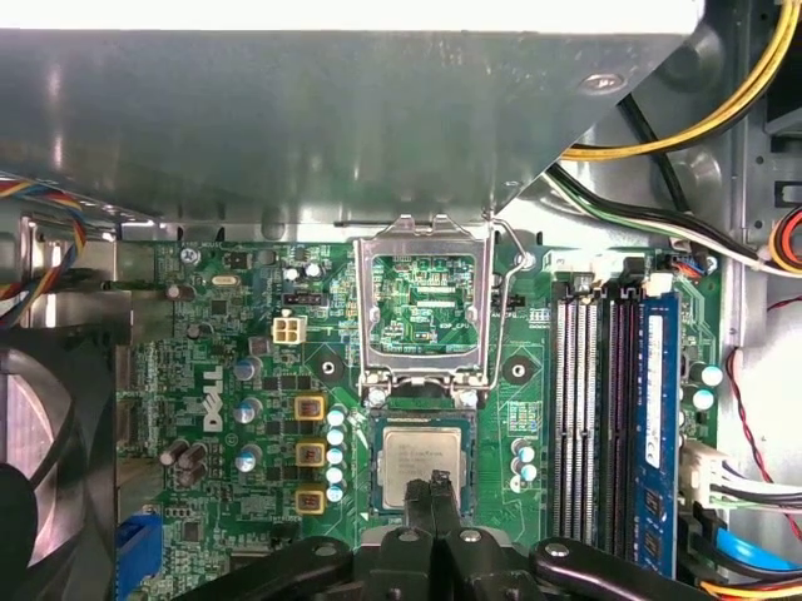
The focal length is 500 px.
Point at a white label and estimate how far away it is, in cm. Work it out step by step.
Pixel: (656, 322)
Edges: (652, 465), (655, 316)
Size in the image = sqrt((655 - 652)^2 + (465 - 316)^2) = 149 px
True size ≈ 5.3 cm
Distance from the camera = focal length * true size / size in the image = 500 * 5.3 / 149 = 17.8 cm
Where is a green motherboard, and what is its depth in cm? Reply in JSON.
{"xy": [229, 291], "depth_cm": 19.7}
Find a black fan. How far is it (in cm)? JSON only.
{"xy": [57, 381], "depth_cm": 13.2}
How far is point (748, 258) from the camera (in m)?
0.182
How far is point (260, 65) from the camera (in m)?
0.065
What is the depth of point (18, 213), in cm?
15.0
